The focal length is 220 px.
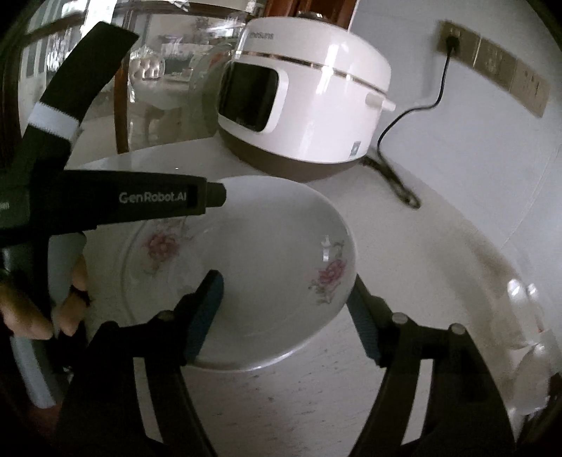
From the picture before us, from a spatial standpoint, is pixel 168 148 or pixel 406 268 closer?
pixel 406 268

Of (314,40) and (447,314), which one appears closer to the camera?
(314,40)

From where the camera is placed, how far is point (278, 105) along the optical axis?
0.219 metres

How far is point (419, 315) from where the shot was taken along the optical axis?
7.66 inches

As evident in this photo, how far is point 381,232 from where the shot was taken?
288 mm

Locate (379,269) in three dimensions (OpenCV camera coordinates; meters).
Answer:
(0.112, 0.054, 0.235)

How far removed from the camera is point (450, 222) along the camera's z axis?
352mm

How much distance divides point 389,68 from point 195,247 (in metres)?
0.358

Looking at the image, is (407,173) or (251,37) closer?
(251,37)

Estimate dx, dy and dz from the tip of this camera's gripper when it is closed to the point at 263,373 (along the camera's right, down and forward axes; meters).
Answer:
(-0.016, 0.072, 0.000)

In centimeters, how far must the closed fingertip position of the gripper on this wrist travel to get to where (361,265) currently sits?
13.5

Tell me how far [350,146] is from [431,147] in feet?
0.731

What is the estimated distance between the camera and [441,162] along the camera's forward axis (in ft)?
1.115

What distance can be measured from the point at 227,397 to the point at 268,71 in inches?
12.09

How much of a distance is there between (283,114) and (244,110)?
59 millimetres

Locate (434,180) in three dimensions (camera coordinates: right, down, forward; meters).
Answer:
(0.310, -0.089, 0.363)

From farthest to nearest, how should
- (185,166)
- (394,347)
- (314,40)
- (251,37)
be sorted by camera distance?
(185,166) → (251,37) → (314,40) → (394,347)

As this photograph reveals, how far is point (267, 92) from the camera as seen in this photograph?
216mm

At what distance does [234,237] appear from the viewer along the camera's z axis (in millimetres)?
174

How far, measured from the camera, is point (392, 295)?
210 millimetres

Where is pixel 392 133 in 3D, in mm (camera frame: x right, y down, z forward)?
(236, -195, 402)

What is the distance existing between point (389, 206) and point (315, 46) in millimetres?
280

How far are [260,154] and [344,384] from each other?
26.6 centimetres

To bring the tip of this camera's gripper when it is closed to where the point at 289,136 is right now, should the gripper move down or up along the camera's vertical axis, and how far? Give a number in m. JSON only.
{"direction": "up", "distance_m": 0.137}

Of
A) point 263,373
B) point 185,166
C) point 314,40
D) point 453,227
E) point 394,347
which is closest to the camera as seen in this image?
point 394,347

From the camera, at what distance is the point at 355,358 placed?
5.93 inches

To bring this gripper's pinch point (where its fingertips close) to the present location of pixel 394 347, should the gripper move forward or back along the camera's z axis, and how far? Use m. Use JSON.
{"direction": "back", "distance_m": 0.065}
